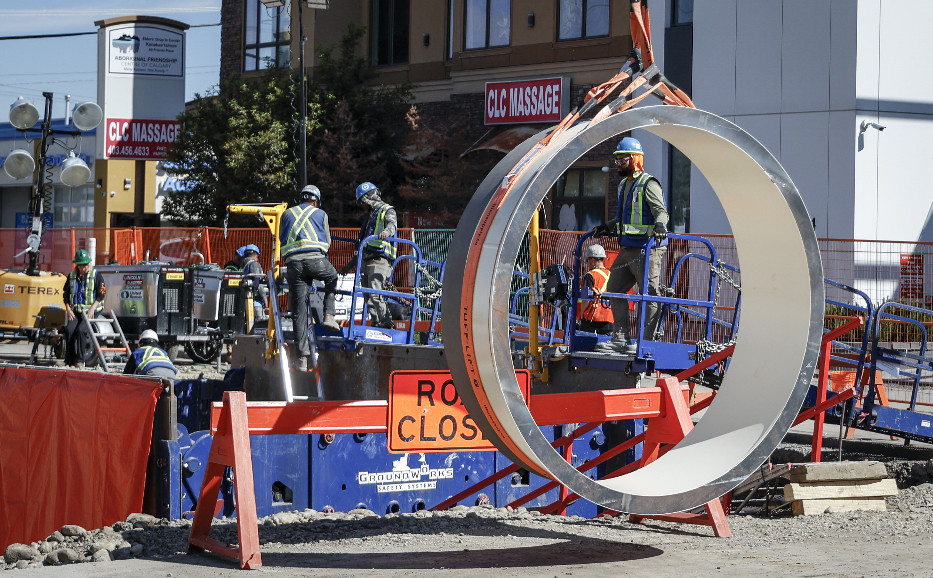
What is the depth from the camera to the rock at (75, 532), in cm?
1341.4
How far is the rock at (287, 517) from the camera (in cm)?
1441.4
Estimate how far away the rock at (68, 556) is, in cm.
1182.8
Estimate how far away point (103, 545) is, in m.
12.164
